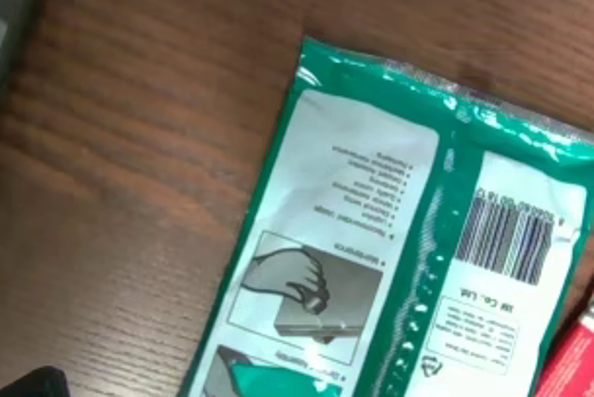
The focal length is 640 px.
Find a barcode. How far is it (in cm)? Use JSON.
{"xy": [509, 227], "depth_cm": 25.9}
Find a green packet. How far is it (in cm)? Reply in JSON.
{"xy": [356, 392], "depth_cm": 24.8}
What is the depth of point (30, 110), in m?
0.253
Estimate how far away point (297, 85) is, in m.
0.260
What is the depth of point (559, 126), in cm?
27.0
